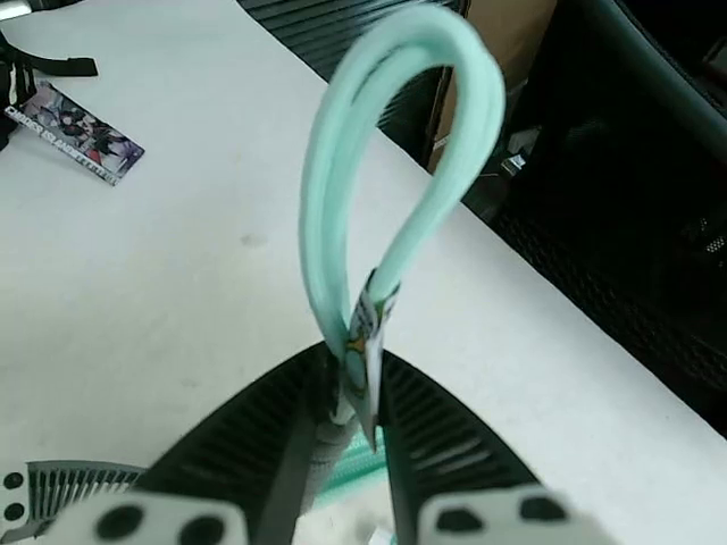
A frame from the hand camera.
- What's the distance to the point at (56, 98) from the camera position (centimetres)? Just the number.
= 44.9
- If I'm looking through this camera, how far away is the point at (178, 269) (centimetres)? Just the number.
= 42.1
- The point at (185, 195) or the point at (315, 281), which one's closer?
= point at (315, 281)
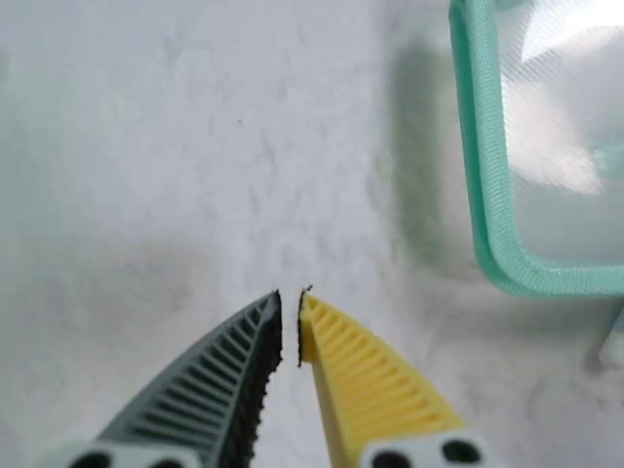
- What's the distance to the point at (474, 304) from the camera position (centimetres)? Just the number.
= 19.4
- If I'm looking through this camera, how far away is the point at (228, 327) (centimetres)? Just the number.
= 11.5
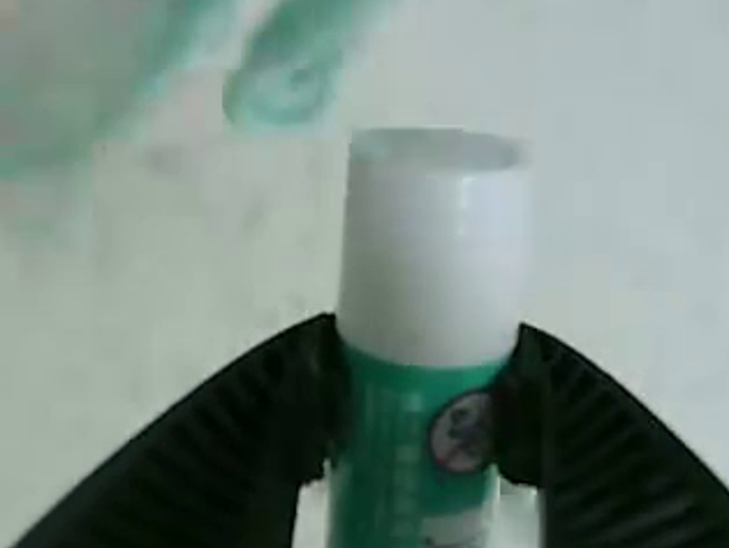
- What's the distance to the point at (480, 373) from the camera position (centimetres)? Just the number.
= 12.3
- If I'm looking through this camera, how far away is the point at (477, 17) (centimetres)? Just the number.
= 33.5
